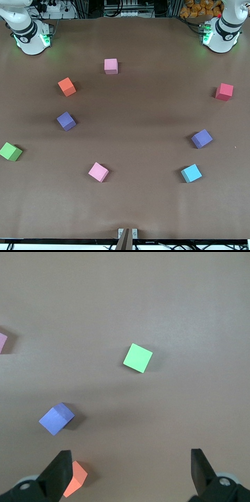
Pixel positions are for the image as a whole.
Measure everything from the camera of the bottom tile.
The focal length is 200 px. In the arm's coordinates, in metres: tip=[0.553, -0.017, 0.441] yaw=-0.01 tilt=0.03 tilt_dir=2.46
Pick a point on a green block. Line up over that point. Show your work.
Green block: at (138, 358)
Going straight down, the gripper lands at: (143, 383)
Gap right in the image ≈ -0.013 m
Gap up in the image ≈ 0.075 m
Image right, in the arm's axes = (cos(yaw), sin(yaw)) = (cos(-0.01), sin(-0.01)) = (1.000, -0.010)
Image up, in the arm's axes = (-sin(yaw), cos(yaw)) = (0.010, 1.000)
Move = gap right * image right + gap up * image up = -0.013 * (1.000, -0.010) + 0.075 * (0.010, 1.000) = (-0.012, 0.075) m
Target = tip + move = (0.553, -0.017) + (-0.012, 0.075) = (0.541, 0.058) m
Length of the move = sqrt((-0.012)^2 + 0.075^2) = 0.076 m
Lined up to begin with (within 0.02 m)? 0.076 >= 0.02, so no
